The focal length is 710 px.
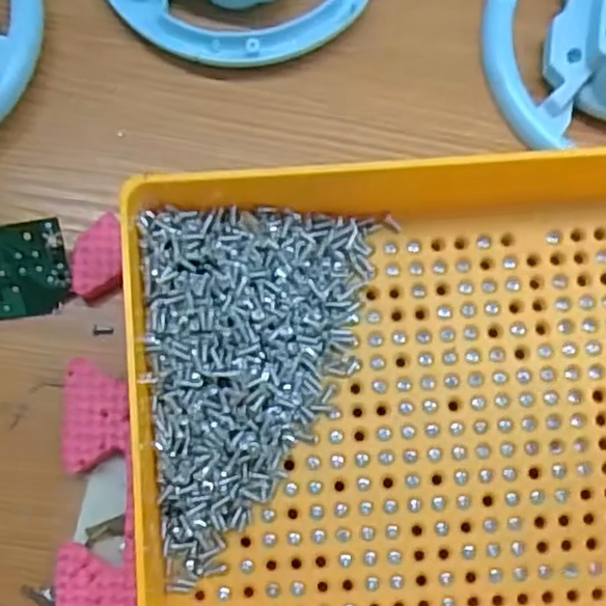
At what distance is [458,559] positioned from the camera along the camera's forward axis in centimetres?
19.4

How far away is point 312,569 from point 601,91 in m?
0.176

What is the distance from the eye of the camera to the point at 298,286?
207 mm

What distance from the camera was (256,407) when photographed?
19.7 centimetres

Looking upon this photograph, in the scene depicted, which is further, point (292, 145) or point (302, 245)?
point (292, 145)

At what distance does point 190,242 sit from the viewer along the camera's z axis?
202 millimetres

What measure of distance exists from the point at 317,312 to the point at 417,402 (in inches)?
1.54

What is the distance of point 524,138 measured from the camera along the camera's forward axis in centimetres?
24.9

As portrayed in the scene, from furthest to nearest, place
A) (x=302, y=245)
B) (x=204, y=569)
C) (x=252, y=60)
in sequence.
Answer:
(x=252, y=60) > (x=302, y=245) > (x=204, y=569)

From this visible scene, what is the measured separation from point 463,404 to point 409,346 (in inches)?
0.91

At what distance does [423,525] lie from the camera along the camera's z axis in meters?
0.197

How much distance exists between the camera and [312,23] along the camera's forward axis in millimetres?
250

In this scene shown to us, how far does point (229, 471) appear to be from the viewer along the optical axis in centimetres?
19.3

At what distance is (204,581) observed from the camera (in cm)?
18.8

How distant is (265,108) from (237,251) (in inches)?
2.79

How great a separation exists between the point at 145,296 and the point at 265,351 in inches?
1.43

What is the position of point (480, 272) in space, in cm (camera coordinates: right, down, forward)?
(5.3, -0.8, 22.0)

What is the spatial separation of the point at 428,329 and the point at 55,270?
0.384 ft

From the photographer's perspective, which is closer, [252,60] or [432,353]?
[432,353]

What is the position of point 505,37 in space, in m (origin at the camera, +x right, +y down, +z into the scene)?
(0.066, -0.084, 0.254)

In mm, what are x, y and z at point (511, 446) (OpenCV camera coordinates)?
(60, 42, 204)

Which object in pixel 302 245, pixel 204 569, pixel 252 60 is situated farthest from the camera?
pixel 252 60
